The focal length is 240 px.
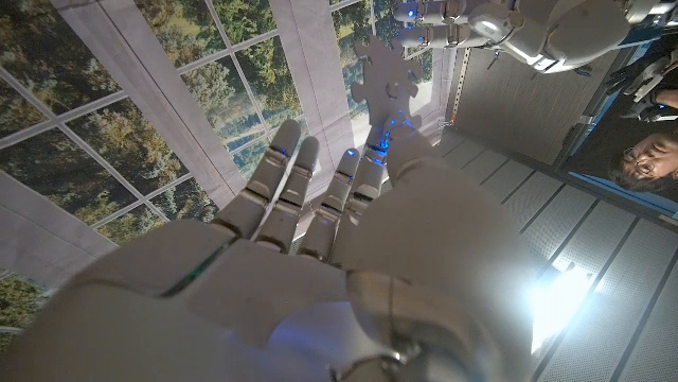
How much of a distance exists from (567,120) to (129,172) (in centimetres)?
223.3

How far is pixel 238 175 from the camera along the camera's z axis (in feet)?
2.198

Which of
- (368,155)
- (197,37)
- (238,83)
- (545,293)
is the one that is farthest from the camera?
(545,293)

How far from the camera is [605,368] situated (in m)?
1.058

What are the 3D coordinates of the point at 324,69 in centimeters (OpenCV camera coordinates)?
(-5.1, -33.1, 65.3)

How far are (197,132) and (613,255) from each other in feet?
6.831

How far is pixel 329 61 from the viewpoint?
2.130 ft

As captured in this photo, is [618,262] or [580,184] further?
[580,184]

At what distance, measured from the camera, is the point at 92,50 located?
15.93 inches

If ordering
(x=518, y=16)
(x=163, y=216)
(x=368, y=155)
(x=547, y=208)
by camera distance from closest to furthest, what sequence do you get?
(x=368, y=155) → (x=518, y=16) → (x=163, y=216) → (x=547, y=208)

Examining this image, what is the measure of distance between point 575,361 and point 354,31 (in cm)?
157.0

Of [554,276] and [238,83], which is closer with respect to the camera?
[238,83]

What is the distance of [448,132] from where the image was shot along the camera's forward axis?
2175mm

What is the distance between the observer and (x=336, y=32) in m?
0.622

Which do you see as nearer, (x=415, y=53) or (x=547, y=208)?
(x=415, y=53)

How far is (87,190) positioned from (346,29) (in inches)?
27.26

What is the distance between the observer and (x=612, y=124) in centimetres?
141.2

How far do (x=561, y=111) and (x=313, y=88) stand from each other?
177.6 centimetres

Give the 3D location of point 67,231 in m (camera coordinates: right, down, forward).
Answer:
(-0.599, 0.065, 0.515)

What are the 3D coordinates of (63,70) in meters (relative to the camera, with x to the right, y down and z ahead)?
(-0.469, -0.199, 0.398)

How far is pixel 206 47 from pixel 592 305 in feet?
6.172

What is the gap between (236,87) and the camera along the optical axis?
21.89 inches

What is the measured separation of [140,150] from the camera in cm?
51.4
